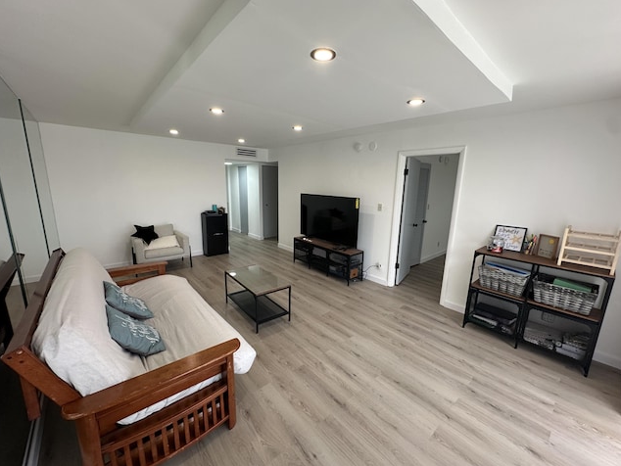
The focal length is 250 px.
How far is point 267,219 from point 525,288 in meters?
5.33

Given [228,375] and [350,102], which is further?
[350,102]

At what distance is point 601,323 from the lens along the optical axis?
6.99 feet

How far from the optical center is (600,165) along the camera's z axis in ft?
7.10

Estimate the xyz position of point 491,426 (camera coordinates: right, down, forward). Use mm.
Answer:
(1209, 1293, 1677)

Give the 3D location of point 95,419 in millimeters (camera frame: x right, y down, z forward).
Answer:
(-954, 828, 1113)

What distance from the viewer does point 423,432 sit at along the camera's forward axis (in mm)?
1626

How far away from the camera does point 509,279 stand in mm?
2430

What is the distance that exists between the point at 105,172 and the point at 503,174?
223 inches

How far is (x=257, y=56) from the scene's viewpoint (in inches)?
54.8

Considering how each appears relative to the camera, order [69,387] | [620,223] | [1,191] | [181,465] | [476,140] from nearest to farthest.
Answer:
[69,387] → [181,465] → [1,191] → [620,223] → [476,140]

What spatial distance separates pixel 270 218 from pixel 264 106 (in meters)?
4.46

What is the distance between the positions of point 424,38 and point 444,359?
2454 millimetres

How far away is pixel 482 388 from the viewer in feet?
6.51

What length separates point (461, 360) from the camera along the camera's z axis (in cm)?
228

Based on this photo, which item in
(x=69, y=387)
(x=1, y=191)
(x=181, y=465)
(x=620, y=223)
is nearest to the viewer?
(x=69, y=387)

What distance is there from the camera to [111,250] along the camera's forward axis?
14.3 feet

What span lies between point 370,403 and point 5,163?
331 cm

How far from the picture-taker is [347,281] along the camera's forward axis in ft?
12.8

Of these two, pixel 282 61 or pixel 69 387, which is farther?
pixel 282 61

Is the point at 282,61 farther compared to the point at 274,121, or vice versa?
the point at 274,121

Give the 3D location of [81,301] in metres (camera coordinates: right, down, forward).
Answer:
(-1.29, 0.38, 1.41)

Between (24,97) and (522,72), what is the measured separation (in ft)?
14.1
